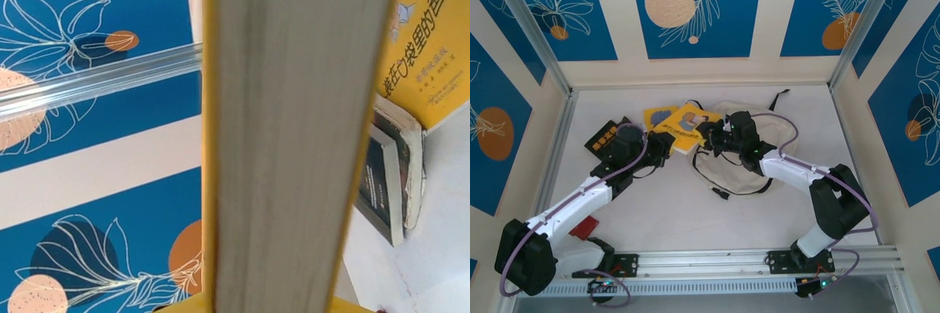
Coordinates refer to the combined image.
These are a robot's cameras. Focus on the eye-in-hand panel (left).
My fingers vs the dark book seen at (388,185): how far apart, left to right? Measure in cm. For the fingers to line up with the dark book seen at (388,185), the hand should shift 12.0 centimeters right.
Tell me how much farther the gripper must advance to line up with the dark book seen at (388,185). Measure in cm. Along the tool axis, the dark book seen at (388,185) sits beyond the tool tip by 22.5 centimeters.
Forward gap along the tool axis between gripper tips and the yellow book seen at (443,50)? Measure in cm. The along-axis distance from the fingertips to the yellow book seen at (443,50) works out to 18.4 centimeters.
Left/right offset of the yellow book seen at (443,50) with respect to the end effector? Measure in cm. The horizontal offset in the image from the tool tip to the yellow book seen at (443,50) is 12.4 centimeters right.
